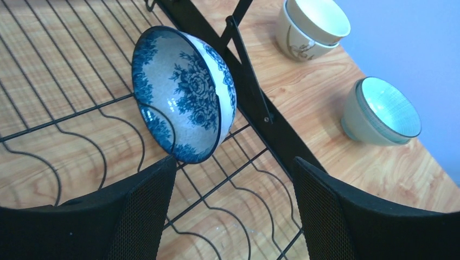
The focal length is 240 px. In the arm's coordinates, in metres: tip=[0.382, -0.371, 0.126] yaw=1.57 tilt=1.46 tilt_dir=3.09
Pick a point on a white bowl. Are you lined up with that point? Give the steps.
White bowl: at (321, 24)
Going straight down, the gripper lands at: (195, 199)
Offset right in the image: about 0.160 m
Offset up in the image: about 0.290 m
Image right, in the arm's axes = (cos(yaw), sin(yaw)) = (cos(1.57), sin(1.57)) = (0.001, 1.000)
Image up, in the arm's axes = (-sin(yaw), cos(yaw)) = (-1.000, 0.001)
Move = offset right * image right + offset up * image up = 0.160 * (0.001, 1.000) + 0.290 * (-1.000, 0.001) = (-0.290, 0.160) m
Target = tip + move = (0.382, -0.371) + (-0.290, 0.160) = (0.092, -0.211) m
Length of the move = sqrt((-0.290)^2 + 0.160^2) = 0.331 m
Lined up (within 0.02 m)? 0.331 >= 0.02, so no
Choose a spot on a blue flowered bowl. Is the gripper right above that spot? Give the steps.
Blue flowered bowl: at (183, 80)
Going straight down, the gripper lands at: (195, 199)
Offset right in the image: about -0.035 m
Offset up in the image: about 0.112 m
Image right, in the arm's axes = (cos(yaw), sin(yaw)) = (cos(1.57), sin(1.57)) = (0.001, 1.000)
Image up, in the arm's axes = (-sin(yaw), cos(yaw)) = (-1.000, 0.001)
Move = offset right * image right + offset up * image up = -0.035 * (0.001, 1.000) + 0.112 * (-1.000, 0.001) = (-0.112, -0.035) m
Target = tip + move = (0.382, -0.371) + (-0.112, -0.035) = (0.270, -0.406) m
Length of the move = sqrt((-0.112)^2 + (-0.035)^2) = 0.117 m
Lined up (within 0.02 m)? 0.117 >= 0.02, so no
